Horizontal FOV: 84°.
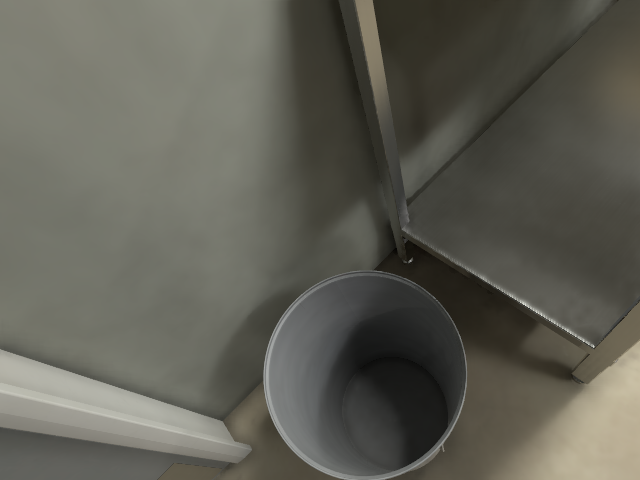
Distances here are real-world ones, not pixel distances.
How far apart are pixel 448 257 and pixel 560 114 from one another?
555 millimetres

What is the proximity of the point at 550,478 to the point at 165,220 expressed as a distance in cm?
90.2

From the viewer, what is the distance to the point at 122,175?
500mm

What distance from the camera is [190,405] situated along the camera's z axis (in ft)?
2.847

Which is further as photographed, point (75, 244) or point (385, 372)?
point (385, 372)

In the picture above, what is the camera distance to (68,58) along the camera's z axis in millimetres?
401

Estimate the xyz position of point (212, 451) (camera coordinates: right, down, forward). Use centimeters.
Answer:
(-24.2, 47.5, 80.5)

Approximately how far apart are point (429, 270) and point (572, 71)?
74.0 cm

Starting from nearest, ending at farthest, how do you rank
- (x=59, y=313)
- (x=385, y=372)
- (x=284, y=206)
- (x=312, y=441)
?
(x=59, y=313), (x=312, y=441), (x=284, y=206), (x=385, y=372)

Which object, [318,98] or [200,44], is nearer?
[200,44]

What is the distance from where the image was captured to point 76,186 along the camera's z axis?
1.542 ft

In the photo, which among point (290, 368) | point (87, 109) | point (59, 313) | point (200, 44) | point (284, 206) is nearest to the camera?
point (87, 109)

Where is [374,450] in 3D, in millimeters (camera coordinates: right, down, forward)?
(129, 499, 848)

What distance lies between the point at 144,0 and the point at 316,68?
28.2 cm

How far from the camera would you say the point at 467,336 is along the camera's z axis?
0.934 m

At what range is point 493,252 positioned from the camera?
0.830m

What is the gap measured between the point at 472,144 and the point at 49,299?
1.044 m

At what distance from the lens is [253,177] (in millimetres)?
648

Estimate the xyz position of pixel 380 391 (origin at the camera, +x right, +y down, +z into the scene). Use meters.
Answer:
(0.155, 0.388, 0.918)

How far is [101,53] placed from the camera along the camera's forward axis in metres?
0.417

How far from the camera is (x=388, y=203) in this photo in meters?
0.885

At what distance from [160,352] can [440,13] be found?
0.901m

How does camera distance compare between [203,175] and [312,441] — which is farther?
[312,441]
